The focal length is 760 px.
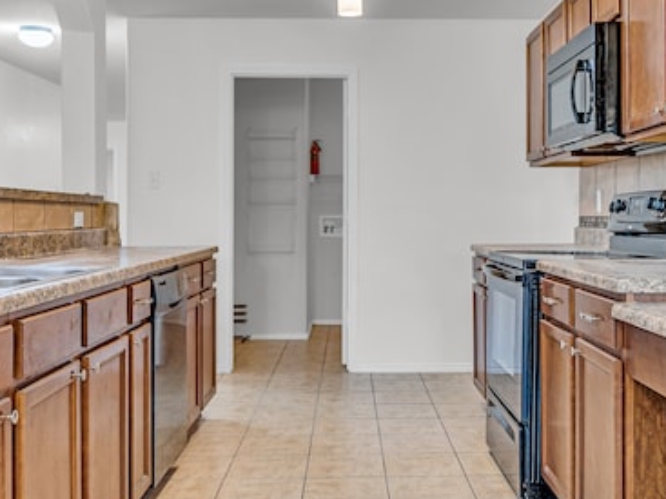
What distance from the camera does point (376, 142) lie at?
4.92 m

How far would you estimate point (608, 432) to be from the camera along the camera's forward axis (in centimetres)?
196

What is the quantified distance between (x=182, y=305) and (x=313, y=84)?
13.2 ft

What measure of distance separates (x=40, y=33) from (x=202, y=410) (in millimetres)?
2314

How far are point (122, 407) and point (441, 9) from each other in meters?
3.28

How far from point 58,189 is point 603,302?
114 inches

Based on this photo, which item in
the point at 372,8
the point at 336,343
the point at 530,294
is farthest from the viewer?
the point at 336,343

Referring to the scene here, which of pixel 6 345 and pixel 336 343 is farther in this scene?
pixel 336 343

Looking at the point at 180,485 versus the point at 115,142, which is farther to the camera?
the point at 115,142

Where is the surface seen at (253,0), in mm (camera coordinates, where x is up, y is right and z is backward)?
(1460, -464, -4487)

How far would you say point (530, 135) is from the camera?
3780 mm

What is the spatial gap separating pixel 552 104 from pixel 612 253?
693 millimetres

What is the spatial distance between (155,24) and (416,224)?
2104mm

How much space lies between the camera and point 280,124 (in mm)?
6268

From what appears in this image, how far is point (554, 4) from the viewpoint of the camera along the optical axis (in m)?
4.51

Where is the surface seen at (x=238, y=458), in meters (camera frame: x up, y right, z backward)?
(-0.87, -0.39, -3.23)

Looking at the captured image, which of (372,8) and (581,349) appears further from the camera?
(372,8)

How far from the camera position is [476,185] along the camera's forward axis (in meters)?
4.92

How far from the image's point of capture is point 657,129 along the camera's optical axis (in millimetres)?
2330

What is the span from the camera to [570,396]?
90.2 inches

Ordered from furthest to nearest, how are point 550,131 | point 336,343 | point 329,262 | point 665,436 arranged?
point 329,262, point 336,343, point 550,131, point 665,436

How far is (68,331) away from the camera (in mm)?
1867

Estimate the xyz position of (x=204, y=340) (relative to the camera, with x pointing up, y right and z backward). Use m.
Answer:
(-0.42, -0.59, -3.56)
